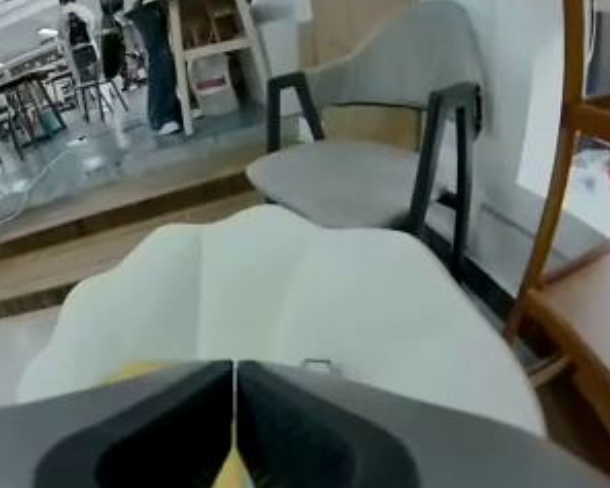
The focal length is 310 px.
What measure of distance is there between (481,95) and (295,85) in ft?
1.553

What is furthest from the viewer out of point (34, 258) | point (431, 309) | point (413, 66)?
point (34, 258)

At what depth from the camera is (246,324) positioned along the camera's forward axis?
55.3cm

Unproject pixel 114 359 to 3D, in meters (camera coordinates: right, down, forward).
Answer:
(-0.377, 0.250, 0.543)

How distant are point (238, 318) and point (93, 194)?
1.255 meters

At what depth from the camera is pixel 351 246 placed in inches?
17.80

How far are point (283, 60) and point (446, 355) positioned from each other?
60.96 inches

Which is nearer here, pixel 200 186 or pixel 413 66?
pixel 413 66

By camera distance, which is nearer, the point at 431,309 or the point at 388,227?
the point at 431,309

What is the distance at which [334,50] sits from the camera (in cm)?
108.2

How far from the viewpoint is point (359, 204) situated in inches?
21.70

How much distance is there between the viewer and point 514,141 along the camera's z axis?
1.959 ft

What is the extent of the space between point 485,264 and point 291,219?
58.0 centimetres

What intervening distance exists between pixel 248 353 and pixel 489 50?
774 mm

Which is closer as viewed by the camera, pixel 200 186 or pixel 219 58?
pixel 200 186

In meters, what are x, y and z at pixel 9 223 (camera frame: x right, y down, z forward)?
(-1.546, -0.070, 1.167)

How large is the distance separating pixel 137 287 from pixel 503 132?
2.794ft

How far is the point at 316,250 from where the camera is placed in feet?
1.607

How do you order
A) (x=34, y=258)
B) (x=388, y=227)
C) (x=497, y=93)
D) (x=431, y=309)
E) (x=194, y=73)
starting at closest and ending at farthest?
(x=431, y=309), (x=388, y=227), (x=497, y=93), (x=34, y=258), (x=194, y=73)

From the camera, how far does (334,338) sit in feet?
1.363

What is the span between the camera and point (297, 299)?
0.491 metres

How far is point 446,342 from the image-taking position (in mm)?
331

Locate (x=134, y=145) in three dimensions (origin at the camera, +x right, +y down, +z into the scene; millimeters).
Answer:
(-1015, -597, 1614)
